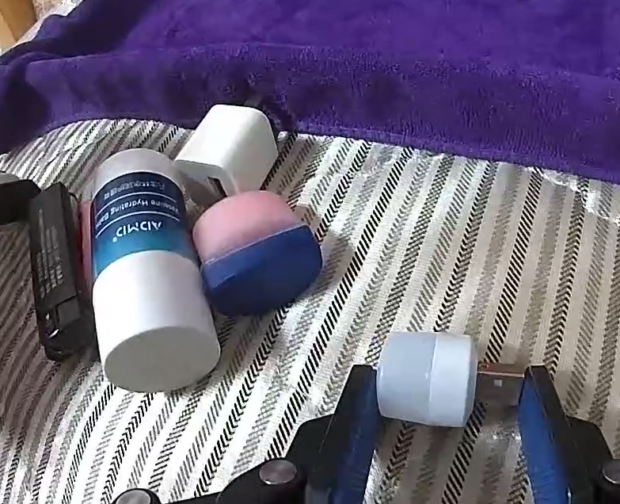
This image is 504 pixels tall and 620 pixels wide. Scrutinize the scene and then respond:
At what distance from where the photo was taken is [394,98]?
0.504ft

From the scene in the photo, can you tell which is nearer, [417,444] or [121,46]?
[417,444]

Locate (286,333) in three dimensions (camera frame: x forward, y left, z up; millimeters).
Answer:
(143, 7, -24)

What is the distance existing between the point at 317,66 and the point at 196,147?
4.9 centimetres

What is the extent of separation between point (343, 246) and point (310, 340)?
0.033 metres

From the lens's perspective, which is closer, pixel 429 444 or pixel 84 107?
pixel 429 444

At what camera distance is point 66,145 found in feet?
0.794

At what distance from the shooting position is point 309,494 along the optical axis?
7.2 cm

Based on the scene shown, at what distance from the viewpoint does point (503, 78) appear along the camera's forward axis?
0.422 feet

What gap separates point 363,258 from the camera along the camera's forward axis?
150mm

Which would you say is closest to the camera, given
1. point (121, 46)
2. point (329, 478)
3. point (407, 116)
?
point (329, 478)

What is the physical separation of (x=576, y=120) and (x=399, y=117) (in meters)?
0.060

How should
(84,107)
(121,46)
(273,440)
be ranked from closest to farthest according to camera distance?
(273,440), (84,107), (121,46)

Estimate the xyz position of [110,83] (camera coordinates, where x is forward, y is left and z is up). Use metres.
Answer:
(0.212, 0.100, 0.078)

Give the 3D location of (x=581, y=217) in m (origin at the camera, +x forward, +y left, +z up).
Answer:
(0.136, -0.085, 0.011)

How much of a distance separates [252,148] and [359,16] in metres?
0.109

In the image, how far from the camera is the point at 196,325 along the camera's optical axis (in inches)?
4.99

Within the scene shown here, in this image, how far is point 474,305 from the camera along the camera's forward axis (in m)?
0.131

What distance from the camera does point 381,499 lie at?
4.31 inches

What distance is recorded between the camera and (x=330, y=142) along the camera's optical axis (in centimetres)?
18.3

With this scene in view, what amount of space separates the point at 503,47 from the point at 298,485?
18.7 cm

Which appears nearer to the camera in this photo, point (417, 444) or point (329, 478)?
point (329, 478)

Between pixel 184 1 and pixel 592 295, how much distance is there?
30.2 centimetres
